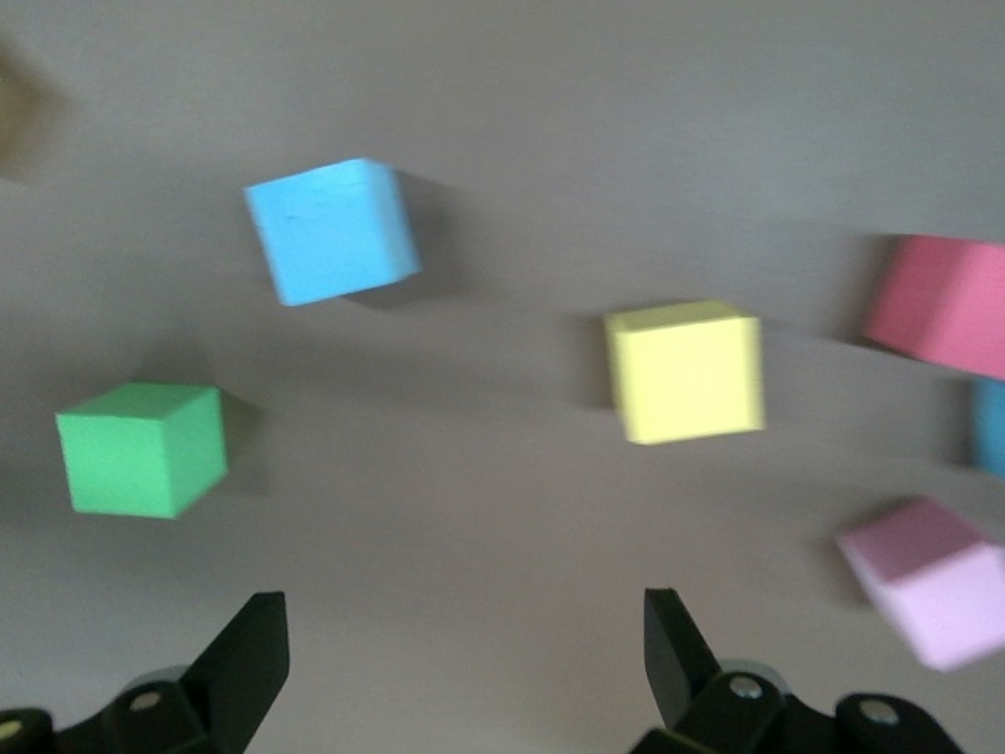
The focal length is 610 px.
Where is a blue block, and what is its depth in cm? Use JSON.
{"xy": [333, 223], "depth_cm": 29.8}
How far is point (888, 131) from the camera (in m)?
0.323
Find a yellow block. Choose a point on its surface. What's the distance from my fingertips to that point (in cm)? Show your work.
Where the fingertips would meet: at (466, 600), depth ≈ 16.4 cm
Yellow block: at (685, 360), depth ≈ 30.4 cm
Forward = object depth − fingertip depth = 30.4 − 16.4 = 14.0 cm
Right of the fingertips ≈ 10.0 cm
Down from the fingertips ≈ -6.9 cm
Total distance = √(forward² + right² + down²) = √(14.0² + 10.0² + (-6.9)²) = 18.5 cm
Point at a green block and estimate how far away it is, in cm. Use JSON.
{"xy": [145, 451], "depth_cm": 32.8}
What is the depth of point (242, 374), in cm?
37.8
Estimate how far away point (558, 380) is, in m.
0.370
